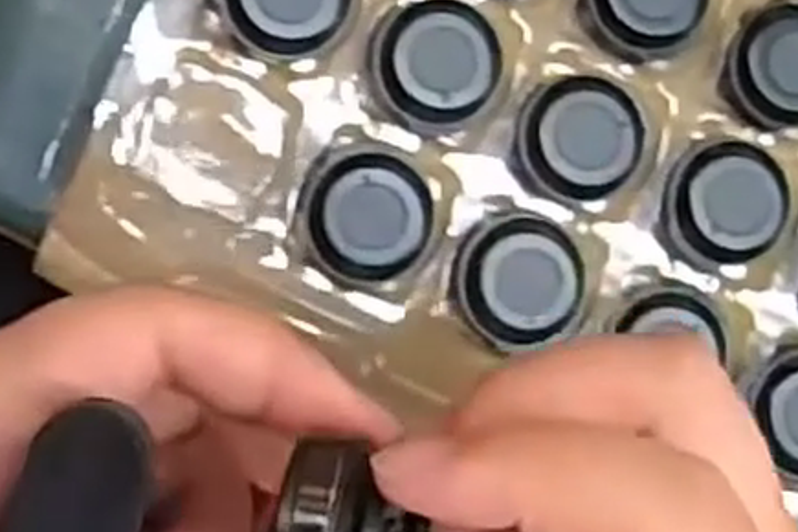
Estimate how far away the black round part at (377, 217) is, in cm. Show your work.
Edge pixels: (369, 152), (369, 283)
Actual size ≈ 2.9 cm
Apparent size = 283 - 152 = 131 px
Focal length ≈ 1320 px
Distance from the camera = focal length · actual size / apparent size = 1320 · 2.9 / 131 = 29.2 cm
